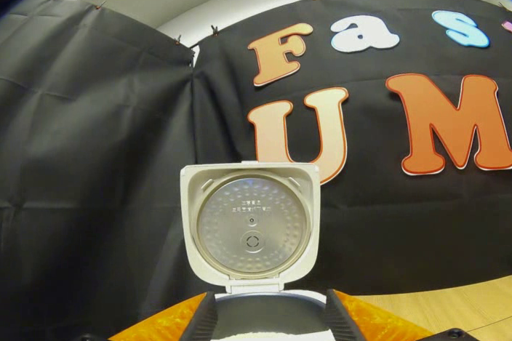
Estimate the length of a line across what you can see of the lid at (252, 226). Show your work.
Physical size ≈ 23.8 cm
Edges: (183, 229), (318, 224)
Size in the image = sqrt((318 - 183)^2 + (229 - 224)^2) = 135 px
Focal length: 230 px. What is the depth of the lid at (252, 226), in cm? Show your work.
Depth = focal length * physical size / size in the image = 230 * 23.8 / 135 = 40.5 cm
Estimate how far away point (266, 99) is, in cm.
72.5
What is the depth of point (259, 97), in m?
0.746
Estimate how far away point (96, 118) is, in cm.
55.3
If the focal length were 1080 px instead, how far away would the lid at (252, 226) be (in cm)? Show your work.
Depth = focal length * physical size / size in the image = 1080 * 23.8 / 135 = 190.4 cm
